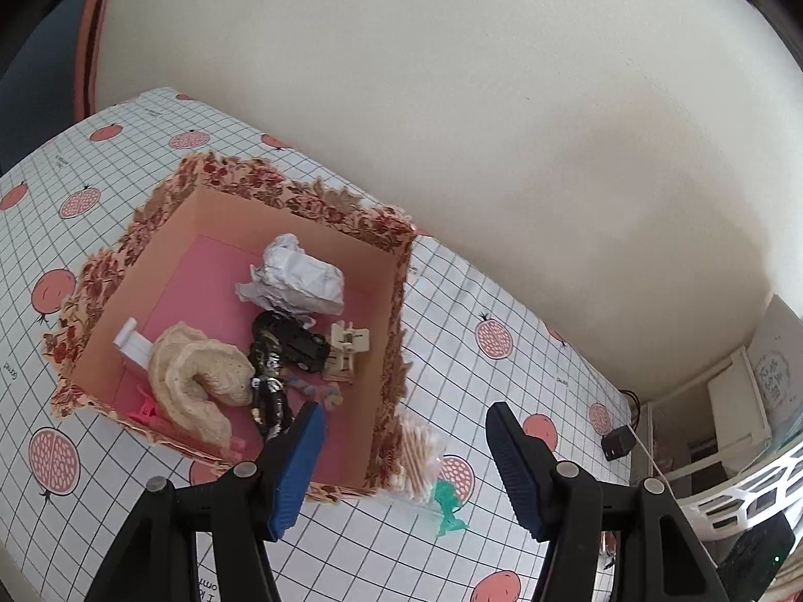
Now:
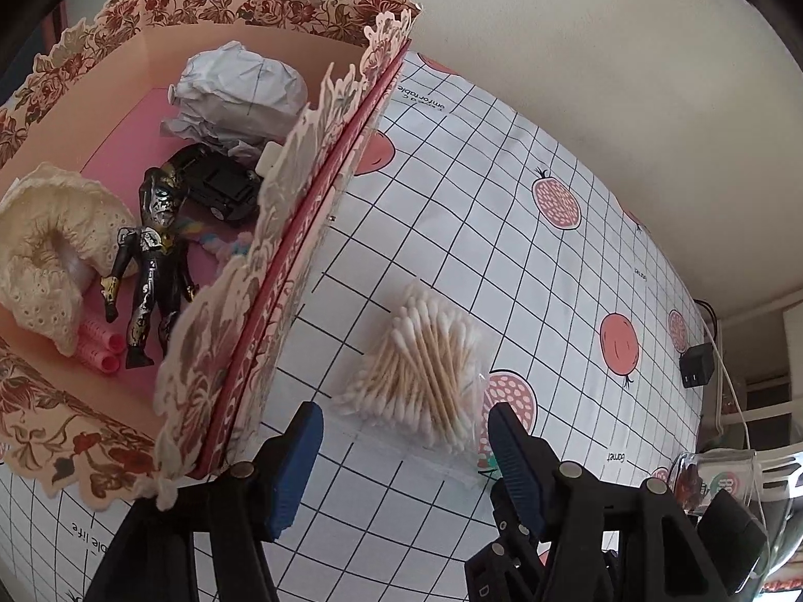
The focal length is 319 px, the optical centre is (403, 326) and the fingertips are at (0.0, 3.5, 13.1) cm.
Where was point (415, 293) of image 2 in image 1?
[401, 411]
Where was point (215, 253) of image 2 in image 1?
[302, 390]
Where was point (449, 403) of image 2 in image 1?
[420, 473]
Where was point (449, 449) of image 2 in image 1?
[420, 500]
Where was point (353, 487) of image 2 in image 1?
[362, 521]
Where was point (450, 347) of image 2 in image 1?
[420, 443]
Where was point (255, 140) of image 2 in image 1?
[311, 316]
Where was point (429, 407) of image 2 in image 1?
[409, 475]
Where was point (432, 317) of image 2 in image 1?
[410, 426]
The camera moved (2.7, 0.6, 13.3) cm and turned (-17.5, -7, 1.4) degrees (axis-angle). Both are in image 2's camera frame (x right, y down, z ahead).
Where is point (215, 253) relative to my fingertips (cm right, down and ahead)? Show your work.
In image 1: (302, 390)
Lens distortion: too large to triangulate
Depth by eye ≈ 15.0 cm
Right of the camera ≈ -10.4 cm
Down from the camera ≈ -4.0 cm
From the fingertips = (right, down, depth) - fingertips = (-10.4, -4.0, 15.0) - (0.0, 3.5, 13.1) = (-10.4, -7.5, 1.9) cm
Between the fingers? no
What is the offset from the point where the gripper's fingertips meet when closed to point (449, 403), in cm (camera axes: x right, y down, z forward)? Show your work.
In image 1: (420, 473)
Lens distortion: too large to triangulate
Depth by eye ≈ 15.3 cm
Right of the camera = (x - centre x) × depth / focal length = (449 - 403) × 15.3 / 319 = 2.2 cm
Down from the camera = (y - centre y) × depth / focal length = (403 - 326) × 15.3 / 319 = 3.7 cm
From the fingertips = (right, down, depth) - fingertips = (2.2, 3.7, 15.3) - (0.0, 3.5, 13.1) = (2.2, 0.2, 2.2) cm
Between the fingers? no
